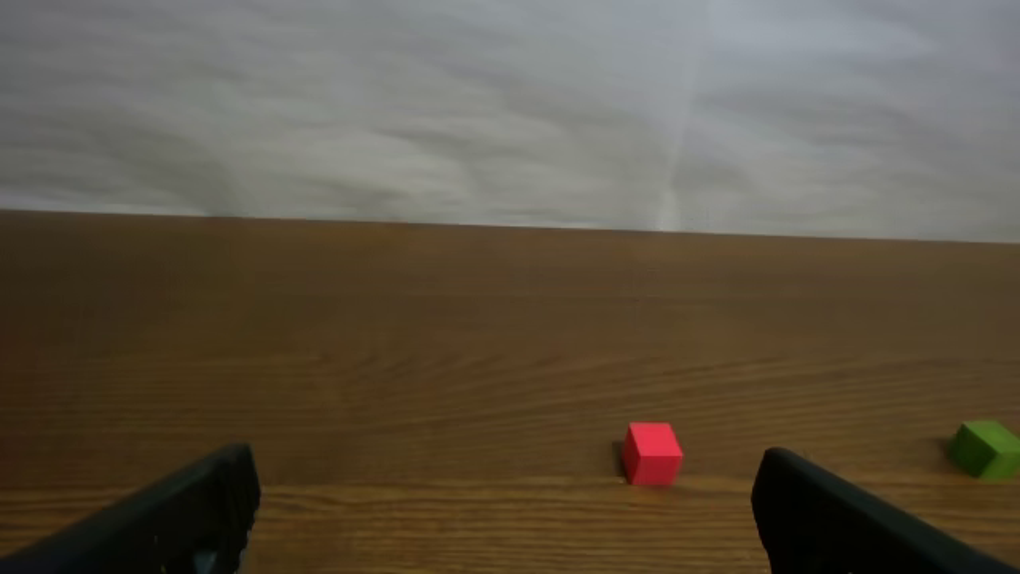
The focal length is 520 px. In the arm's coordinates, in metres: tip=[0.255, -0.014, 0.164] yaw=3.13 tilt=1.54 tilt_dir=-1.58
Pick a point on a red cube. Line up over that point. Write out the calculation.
Red cube: pixel (652, 455)
Spot straight below the gripper: below the picture
Gap right in the picture ~ 0.092 m
Gap up in the picture ~ 0.158 m
Picture right, in the arm's axes = (cos(yaw), sin(yaw)) = (cos(3.13), sin(3.13)) = (-1.000, 0.012)
Picture up, in the arm's axes = (-sin(yaw), cos(yaw)) = (-0.012, -1.000)
Move = gap right * picture right + gap up * picture up = 0.092 * (-1.000, 0.012) + 0.158 * (-0.012, -1.000) = (-0.094, -0.157) m
Goal = tip + move = (0.255, -0.014) + (-0.094, -0.157) = (0.161, -0.171) m
Length of the move = sqrt((-0.094)**2 + (-0.157)**2) = 0.183 m
Already lined up (within 0.02 m)? 0.183 >= 0.02, so no
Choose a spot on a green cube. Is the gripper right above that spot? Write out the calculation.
Green cube: pixel (987, 450)
Spot straight below the gripper: below the picture
Gap right in the picture ~ 0.316 m
Gap up in the picture ~ 0.194 m
Picture right, in the arm's axes = (cos(yaw), sin(yaw)) = (cos(3.13), sin(3.13)) = (-1.000, 0.012)
Picture up, in the arm's axes = (-sin(yaw), cos(yaw)) = (-0.012, -1.000)
Move = gap right * picture right + gap up * picture up = 0.316 * (-1.000, 0.012) + 0.194 * (-0.012, -1.000) = (-0.318, -0.190) m
Goal = tip + move = (0.255, -0.014) + (-0.318, -0.190) = (-0.063, -0.204) m
Length of the move = sqrt((-0.318)**2 + (-0.190)**2) = 0.370 m
Lined up (within 0.02 m)? 0.370 >= 0.02, so no
